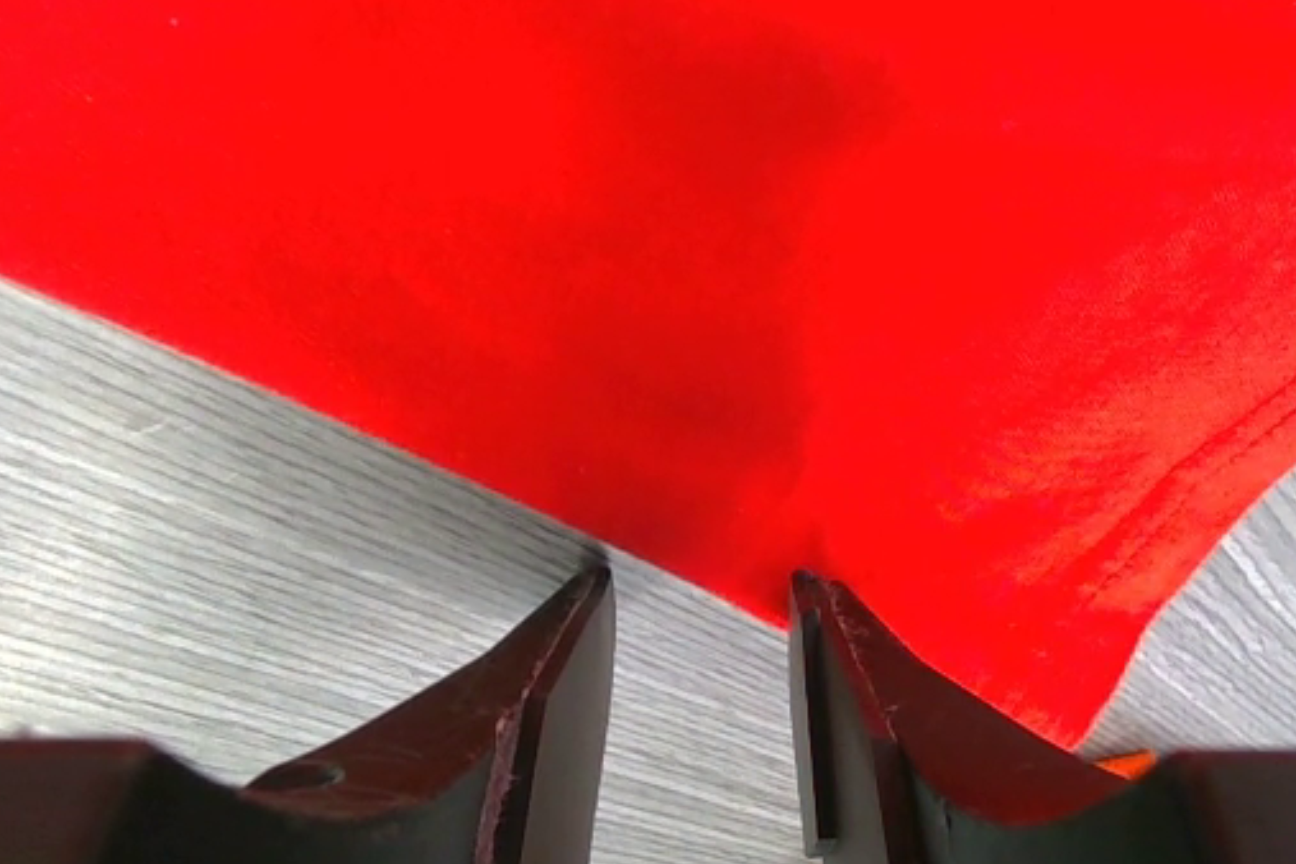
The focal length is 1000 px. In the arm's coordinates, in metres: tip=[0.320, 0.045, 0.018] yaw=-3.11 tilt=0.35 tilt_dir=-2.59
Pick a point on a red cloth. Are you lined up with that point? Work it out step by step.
Red cloth: pixel (916, 233)
Where the gripper would land: (691, 573)
Error right in the picture ≈ 0.030 m
Error up in the picture ≈ 0.052 m
Picture right, in the arm's axes = (cos(yaw), sin(yaw)) = (cos(-3.11), sin(-3.11)) = (-1.000, -0.032)
Picture up, in the arm's axes = (-sin(yaw), cos(yaw)) = (0.032, -1.000)
Move = error right * picture right + error up * picture up = 0.030 * (-1.000, -0.032) + 0.052 * (0.032, -1.000) = (-0.028, -0.053) m
New position = tip + move = (0.320, 0.045) + (-0.028, -0.053) = (0.292, -0.008) m
Distance to move = sqrt((-0.028)^2 + (-0.053)^2) = 0.060 m
Lined up (within 0.02 m)? 0.060 >= 0.02, so no
